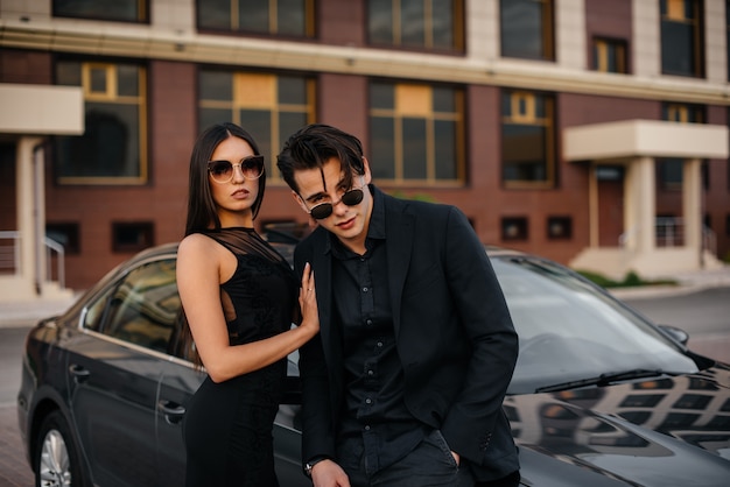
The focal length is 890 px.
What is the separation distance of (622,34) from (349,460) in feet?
109

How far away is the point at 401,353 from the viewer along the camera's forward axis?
2.52 meters

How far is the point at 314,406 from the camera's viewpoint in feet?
9.11

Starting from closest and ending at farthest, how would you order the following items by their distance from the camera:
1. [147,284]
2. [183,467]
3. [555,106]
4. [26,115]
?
[183,467] < [147,284] < [26,115] < [555,106]

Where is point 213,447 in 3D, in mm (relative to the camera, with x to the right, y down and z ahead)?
(-491, 665, 2889)

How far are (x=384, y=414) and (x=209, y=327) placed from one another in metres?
0.65

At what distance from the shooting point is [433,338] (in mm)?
2531

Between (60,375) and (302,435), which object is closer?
(302,435)

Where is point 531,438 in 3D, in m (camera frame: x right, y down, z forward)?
(0.54, 0.63, 2.88)

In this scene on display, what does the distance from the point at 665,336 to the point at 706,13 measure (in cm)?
3553

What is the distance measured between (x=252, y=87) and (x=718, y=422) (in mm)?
24678

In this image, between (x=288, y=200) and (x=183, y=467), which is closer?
(x=183, y=467)

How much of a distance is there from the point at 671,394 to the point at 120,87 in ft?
77.0

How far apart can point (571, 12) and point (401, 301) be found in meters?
31.6

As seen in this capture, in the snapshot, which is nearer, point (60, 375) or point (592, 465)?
point (592, 465)

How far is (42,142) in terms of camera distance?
853 inches

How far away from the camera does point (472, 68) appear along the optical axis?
29609mm

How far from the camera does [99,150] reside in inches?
965

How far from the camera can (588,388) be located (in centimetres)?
344

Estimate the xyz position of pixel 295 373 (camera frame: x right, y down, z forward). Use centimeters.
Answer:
(-27, 51, 347)

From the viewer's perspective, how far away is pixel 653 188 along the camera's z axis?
31578mm

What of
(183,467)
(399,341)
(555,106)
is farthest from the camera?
(555,106)

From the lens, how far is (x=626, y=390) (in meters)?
3.41
